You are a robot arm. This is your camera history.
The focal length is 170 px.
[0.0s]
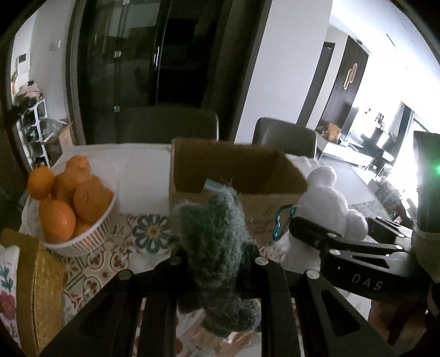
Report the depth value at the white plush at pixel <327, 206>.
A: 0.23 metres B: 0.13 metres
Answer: B
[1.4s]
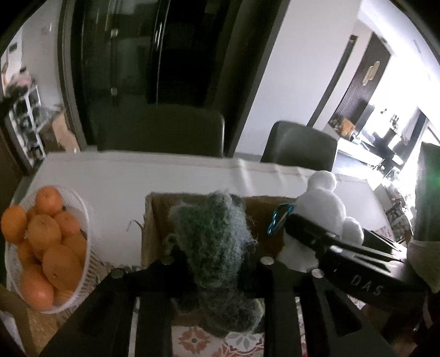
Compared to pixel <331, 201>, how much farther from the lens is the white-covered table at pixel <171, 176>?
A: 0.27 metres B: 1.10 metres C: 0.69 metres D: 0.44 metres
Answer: A
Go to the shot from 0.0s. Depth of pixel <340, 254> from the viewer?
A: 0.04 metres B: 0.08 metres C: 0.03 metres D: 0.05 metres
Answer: B
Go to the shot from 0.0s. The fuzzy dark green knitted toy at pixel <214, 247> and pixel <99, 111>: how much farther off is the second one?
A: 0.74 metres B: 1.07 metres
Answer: B
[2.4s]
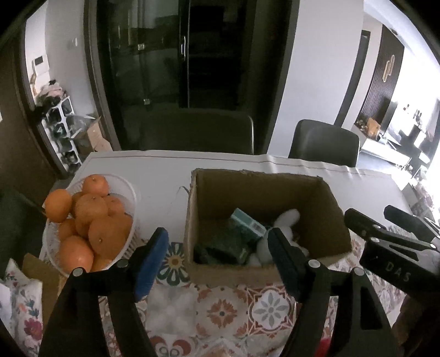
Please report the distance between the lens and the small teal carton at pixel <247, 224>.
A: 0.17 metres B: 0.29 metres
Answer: B
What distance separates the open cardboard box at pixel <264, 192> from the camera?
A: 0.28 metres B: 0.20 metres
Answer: A
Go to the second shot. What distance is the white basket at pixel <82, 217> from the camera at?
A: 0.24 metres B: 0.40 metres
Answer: A
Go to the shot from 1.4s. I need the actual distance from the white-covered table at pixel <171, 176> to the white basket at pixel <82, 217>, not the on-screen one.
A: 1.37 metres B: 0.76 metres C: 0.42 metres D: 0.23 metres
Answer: D
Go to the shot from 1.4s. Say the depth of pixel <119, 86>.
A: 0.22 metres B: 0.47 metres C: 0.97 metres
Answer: C
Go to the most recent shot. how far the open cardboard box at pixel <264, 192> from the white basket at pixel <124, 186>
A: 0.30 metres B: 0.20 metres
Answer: A
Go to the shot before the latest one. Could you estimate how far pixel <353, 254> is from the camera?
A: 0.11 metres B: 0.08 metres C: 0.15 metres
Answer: B
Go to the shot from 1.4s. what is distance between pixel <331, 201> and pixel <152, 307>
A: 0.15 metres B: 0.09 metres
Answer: A
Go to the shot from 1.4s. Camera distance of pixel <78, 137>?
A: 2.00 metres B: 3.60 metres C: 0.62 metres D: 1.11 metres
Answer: D
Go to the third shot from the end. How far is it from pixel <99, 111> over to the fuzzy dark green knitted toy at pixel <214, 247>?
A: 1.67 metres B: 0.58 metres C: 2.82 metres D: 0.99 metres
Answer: A
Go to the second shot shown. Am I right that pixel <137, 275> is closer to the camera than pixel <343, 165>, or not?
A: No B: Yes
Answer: B
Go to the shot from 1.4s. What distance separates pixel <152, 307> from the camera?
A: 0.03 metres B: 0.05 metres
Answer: B
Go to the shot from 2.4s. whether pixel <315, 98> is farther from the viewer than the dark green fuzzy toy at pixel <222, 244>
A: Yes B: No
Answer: A
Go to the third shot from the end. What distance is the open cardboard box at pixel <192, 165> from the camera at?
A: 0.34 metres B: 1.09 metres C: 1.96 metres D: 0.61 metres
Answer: A
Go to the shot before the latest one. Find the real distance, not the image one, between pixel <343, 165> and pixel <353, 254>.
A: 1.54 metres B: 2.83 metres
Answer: B
